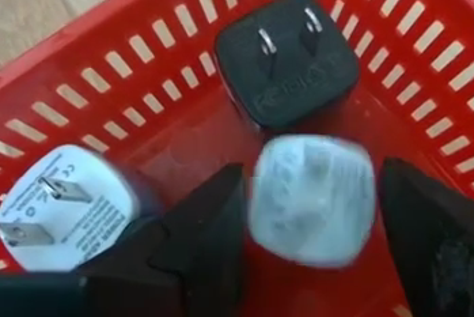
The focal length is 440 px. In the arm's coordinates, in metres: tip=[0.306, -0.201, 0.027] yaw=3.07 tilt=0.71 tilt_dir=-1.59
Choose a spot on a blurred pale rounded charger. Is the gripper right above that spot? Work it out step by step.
Blurred pale rounded charger: pixel (307, 196)
Spot straight below the gripper: (318, 176)
Error right in the picture ~ -0.004 m
Error up in the picture ~ -0.006 m
Picture right, in the arm's axes = (cos(yaw), sin(yaw)) = (cos(3.07), sin(3.07)) = (-0.997, 0.072)
Picture up, in the arm's axes = (-sin(yaw), cos(yaw)) = (-0.072, -0.997)
Move = error right * picture right + error up * picture up = -0.004 * (-0.997, 0.072) + (-0.006) * (-0.072, -0.997) = (0.004, 0.006) m
New position = tip + move = (0.306, -0.201) + (0.004, 0.006) = (0.310, -0.195) m
Length of the move = sqrt(0.004**2 + 0.006**2) = 0.007 m
Lined up (within 0.02 m)? 0.007 < 0.02, so yes
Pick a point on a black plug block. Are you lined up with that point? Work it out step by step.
Black plug block: pixel (285, 59)
Spot straight below the gripper: (318, 176)
Error right in the picture ~ -0.008 m
Error up in the picture ~ 0.030 m
Picture right, in the arm's axes = (cos(yaw), sin(yaw)) = (cos(3.07), sin(3.07)) = (-0.997, 0.072)
Picture up, in the arm's axes = (-sin(yaw), cos(yaw)) = (-0.072, -0.997)
Move = error right * picture right + error up * picture up = -0.008 * (-0.997, 0.072) + 0.030 * (-0.072, -0.997) = (0.006, -0.030) m
New position = tip + move = (0.306, -0.201) + (0.006, -0.030) = (0.312, -0.231) m
Length of the move = sqrt(0.006**2 + (-0.030)**2) = 0.031 m
Lined up (within 0.02 m)? 0.031 >= 0.02, so no
